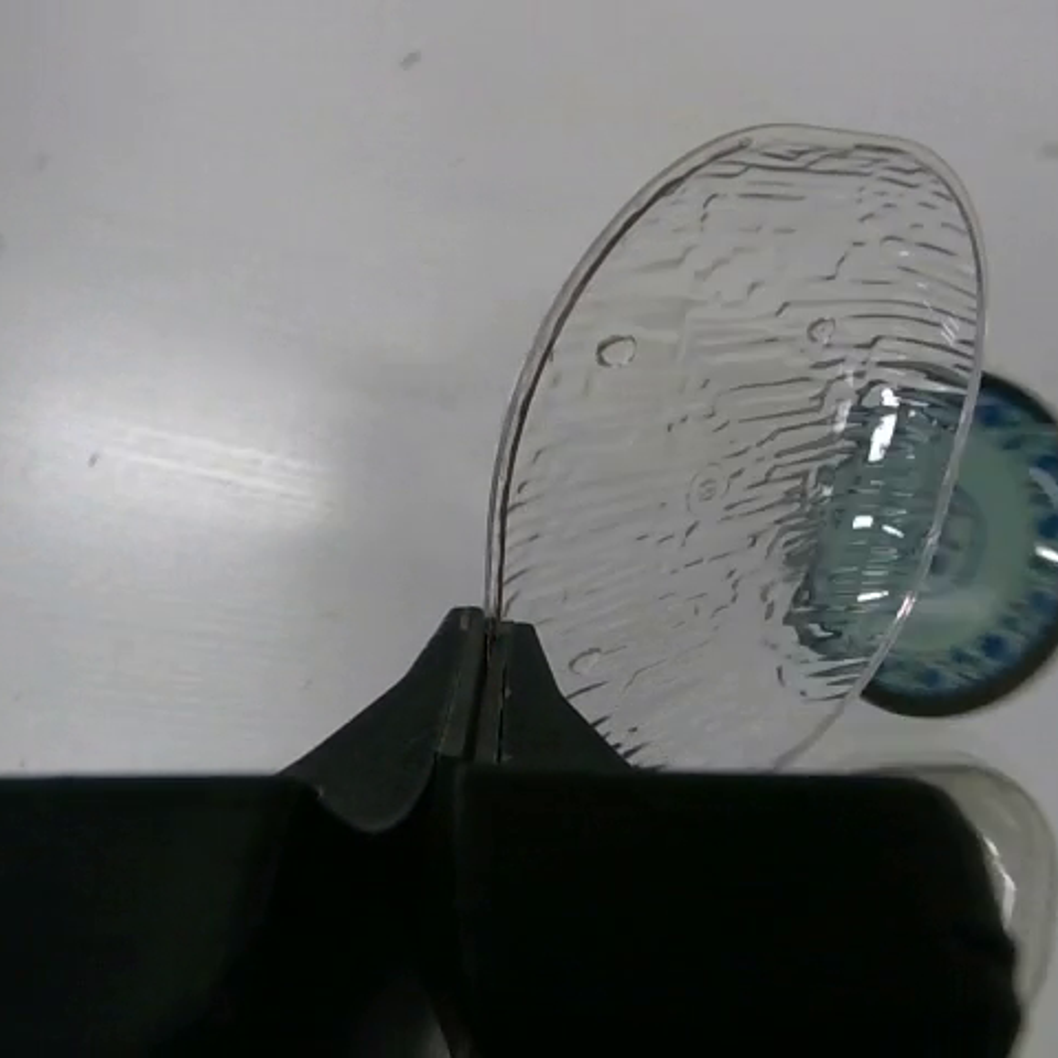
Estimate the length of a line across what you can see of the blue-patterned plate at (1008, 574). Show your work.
Physical size ≈ 13.5 cm
Edges: (947, 715), (1057, 424)
Size in pixels = √((1057 - 947)² + (715 - 424)²) = 311 px
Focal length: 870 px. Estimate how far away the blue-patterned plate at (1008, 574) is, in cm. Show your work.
Depth = focal length × physical size / size in pixels = 870 × 13.5 / 311 = 37.8 cm
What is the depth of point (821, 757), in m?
0.372
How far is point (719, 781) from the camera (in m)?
0.033
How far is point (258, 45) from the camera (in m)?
0.307
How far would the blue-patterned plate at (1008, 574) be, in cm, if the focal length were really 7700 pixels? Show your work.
Depth = focal length × physical size / size in pixels = 7700 × 13.5 / 311 = 334.2 cm
